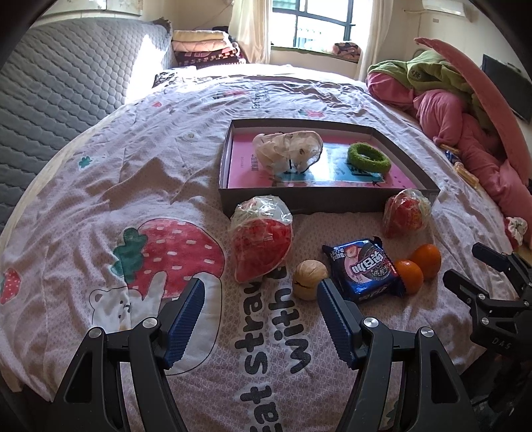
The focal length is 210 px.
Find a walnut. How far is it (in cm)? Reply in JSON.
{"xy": [310, 279], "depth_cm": 14.8}
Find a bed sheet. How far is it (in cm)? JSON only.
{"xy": [150, 186], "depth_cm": 25.4}
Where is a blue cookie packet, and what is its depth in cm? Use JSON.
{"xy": [364, 269], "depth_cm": 15.6}
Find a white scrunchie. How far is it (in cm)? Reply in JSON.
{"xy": [288, 148], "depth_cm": 22.7}
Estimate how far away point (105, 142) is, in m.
0.35
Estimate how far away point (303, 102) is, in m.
0.53
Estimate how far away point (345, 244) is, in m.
0.18
